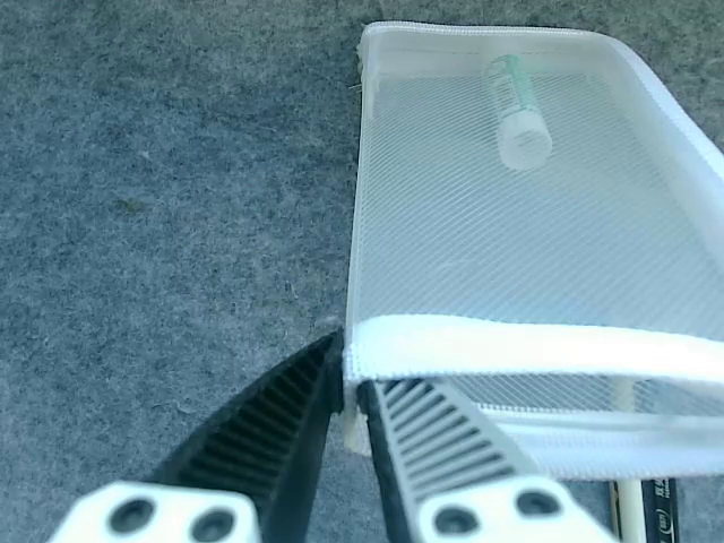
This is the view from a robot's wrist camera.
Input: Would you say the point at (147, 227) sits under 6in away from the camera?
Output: no
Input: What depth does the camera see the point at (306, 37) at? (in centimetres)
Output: 26.8
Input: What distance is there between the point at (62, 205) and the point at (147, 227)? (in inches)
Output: 1.9
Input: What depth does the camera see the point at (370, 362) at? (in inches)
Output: 4.4
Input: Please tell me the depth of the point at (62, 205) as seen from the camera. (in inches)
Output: 10.8
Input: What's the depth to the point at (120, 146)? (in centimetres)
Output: 27.4
